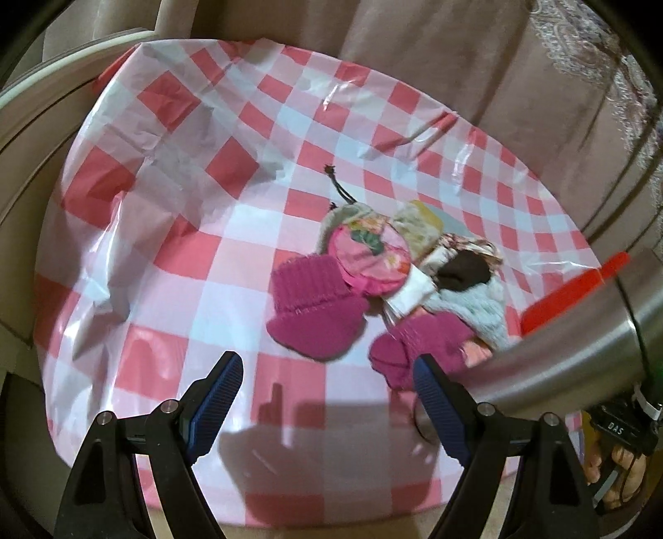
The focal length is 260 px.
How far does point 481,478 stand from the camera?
4.1 cm

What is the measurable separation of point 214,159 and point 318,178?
15.9 cm

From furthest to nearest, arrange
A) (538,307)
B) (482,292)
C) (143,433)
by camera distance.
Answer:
(538,307) > (482,292) > (143,433)

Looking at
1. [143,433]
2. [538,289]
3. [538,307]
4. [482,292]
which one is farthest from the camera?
[538,289]

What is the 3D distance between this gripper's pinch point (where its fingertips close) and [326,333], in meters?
0.051

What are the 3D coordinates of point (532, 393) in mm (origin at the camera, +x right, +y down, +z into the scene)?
(116, 60, 99)

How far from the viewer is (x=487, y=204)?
0.460m

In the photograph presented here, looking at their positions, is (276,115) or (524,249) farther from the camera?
(524,249)

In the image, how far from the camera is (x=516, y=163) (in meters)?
0.442

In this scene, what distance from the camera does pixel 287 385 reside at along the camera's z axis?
0.593 feet

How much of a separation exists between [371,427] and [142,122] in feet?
1.042

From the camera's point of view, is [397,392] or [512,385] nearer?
[512,385]

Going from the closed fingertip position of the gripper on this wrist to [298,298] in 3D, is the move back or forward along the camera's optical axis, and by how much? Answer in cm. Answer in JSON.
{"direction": "forward", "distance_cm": 4.7}

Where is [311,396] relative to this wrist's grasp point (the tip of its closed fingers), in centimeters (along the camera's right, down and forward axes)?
(-1.1, 4.9, 5.1)

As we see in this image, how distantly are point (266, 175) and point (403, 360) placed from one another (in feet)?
0.856

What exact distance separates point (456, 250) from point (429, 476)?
0.762 feet

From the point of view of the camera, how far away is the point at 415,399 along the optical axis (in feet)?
0.667

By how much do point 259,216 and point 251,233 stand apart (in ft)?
0.091

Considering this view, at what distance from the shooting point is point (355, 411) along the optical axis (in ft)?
0.606

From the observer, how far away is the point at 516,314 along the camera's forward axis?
13.12 inches

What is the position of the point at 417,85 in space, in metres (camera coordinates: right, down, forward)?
(0.177, -0.390, 0.358)

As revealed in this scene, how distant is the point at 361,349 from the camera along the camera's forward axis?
0.217 metres

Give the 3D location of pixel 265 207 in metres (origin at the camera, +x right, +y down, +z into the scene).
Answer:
(-0.069, -0.090, 0.276)

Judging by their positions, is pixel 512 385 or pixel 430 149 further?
pixel 430 149

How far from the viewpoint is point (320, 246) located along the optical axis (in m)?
0.236

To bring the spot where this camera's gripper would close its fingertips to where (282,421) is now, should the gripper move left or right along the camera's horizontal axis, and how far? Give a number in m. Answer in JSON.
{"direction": "left", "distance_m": 0.032}

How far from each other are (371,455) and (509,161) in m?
0.651
